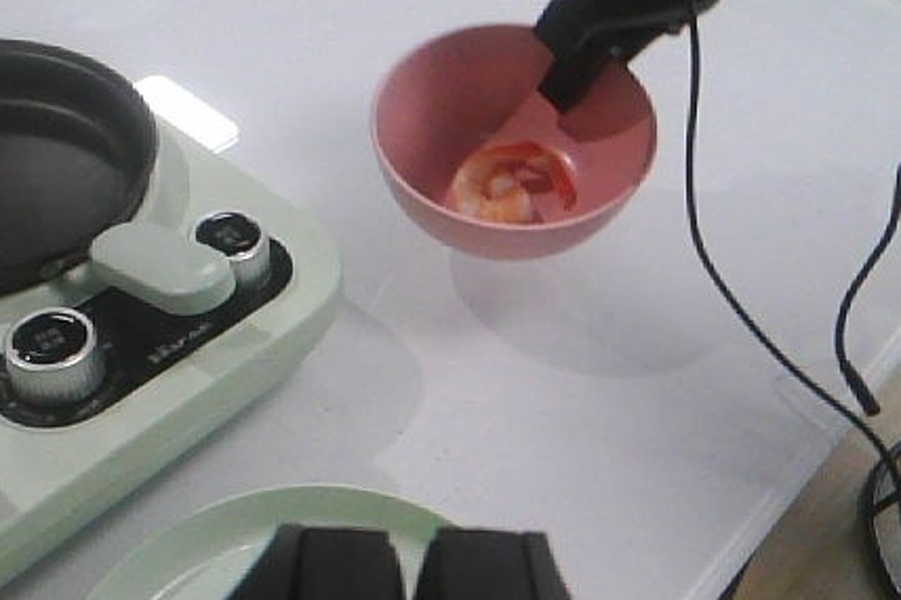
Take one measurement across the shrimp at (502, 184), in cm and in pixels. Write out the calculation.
Physical span ≈ 6.0 cm
Endpoints: (449, 190), (569, 177)
Apparent span = √((569 - 449)² + (190 - 177)²) = 121 px
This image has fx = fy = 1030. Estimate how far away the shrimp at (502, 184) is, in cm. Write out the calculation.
Depth = focal length × physical span / apparent span = 1030 × 6.0 / 121 = 51.1 cm
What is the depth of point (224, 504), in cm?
40.3
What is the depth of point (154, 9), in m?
0.686
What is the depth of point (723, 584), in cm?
42.6
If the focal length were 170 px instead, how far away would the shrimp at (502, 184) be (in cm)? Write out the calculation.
Depth = focal length × physical span / apparent span = 170 × 6.0 / 121 = 8.4 cm
